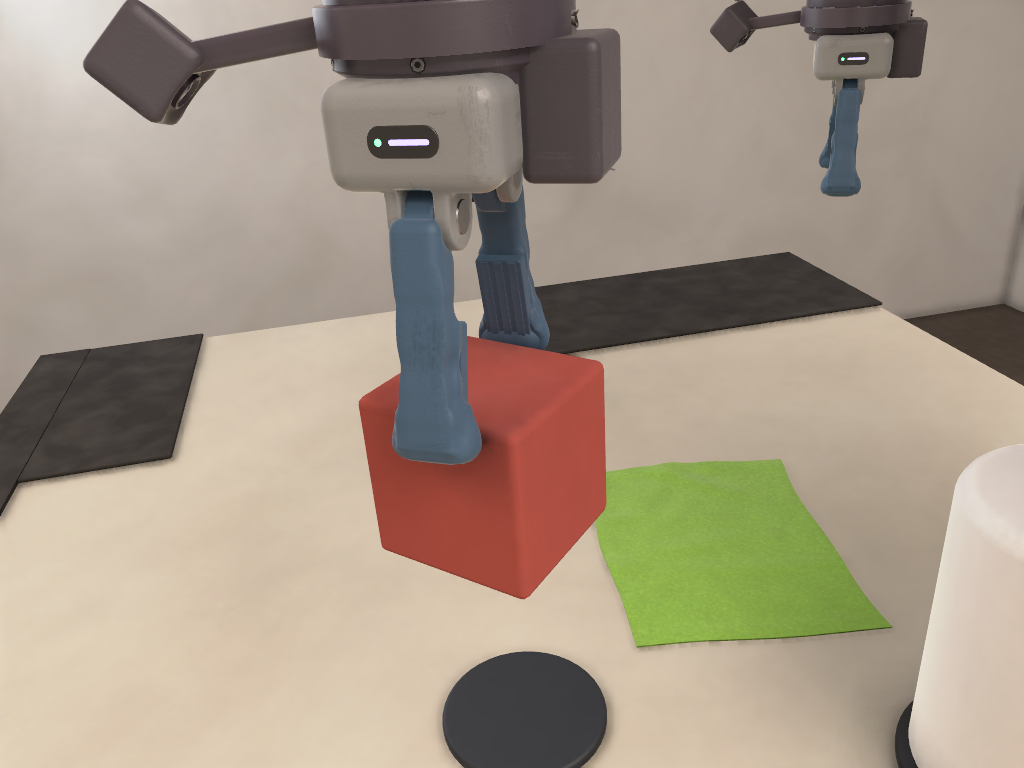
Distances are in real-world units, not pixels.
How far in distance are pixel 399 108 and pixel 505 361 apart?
0.10 meters

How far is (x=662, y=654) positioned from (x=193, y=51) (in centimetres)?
46.2

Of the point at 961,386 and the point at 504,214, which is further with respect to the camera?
the point at 961,386

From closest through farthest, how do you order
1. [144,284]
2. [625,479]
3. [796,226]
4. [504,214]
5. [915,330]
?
[504,214]
[625,479]
[915,330]
[144,284]
[796,226]

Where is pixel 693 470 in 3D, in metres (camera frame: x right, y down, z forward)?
(0.160, 0.076, 0.752)

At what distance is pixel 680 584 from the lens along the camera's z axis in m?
0.62

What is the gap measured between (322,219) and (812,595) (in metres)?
1.97

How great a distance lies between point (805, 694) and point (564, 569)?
0.630ft

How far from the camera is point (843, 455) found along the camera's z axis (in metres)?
0.76

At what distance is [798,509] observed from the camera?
0.69 metres

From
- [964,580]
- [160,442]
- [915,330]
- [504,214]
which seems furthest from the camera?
[915,330]

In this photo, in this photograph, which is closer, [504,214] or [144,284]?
[504,214]

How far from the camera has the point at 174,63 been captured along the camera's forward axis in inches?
8.95

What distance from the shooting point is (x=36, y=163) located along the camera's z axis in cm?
211.5

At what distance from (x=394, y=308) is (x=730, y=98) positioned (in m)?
1.14

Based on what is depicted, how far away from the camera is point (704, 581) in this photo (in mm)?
619

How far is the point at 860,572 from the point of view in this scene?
61.8 centimetres

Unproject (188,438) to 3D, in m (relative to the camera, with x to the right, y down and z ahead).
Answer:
(-0.330, 0.056, 0.869)

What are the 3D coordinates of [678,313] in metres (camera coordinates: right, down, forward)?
(0.210, -0.089, 1.074)

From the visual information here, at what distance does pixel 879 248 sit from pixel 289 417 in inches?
94.51

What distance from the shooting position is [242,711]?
53.7 cm

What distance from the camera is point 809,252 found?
8.910 feet
